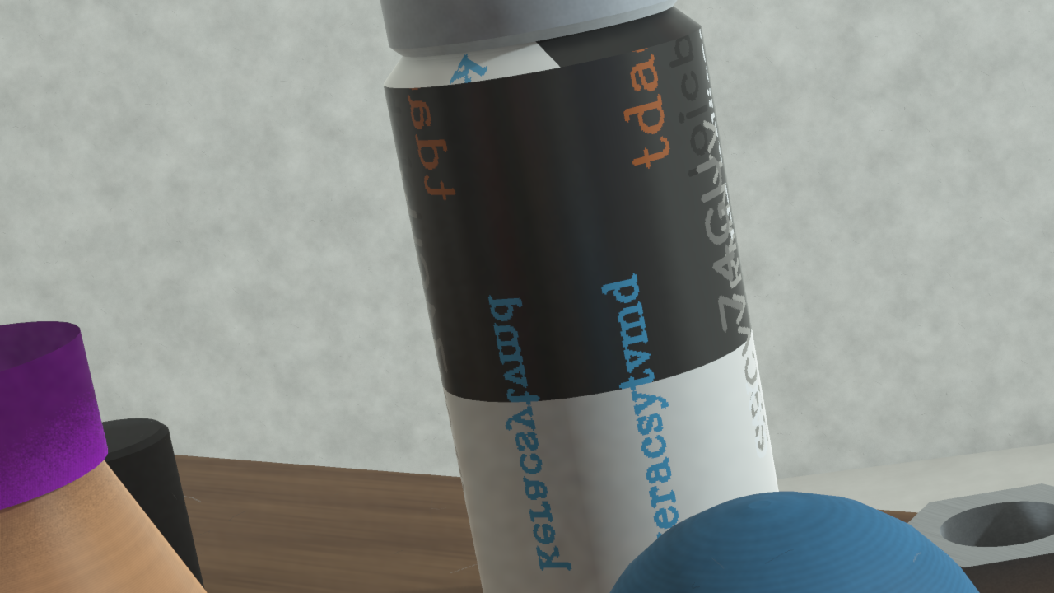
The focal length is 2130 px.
pixel (x=866, y=548) distance to camera = 26 cm
depth reading for pixel (x=20, y=495) = 21 cm
viewer distance to pixel (x=672, y=167) = 39 cm
pixel (x=300, y=138) depth value = 345 cm
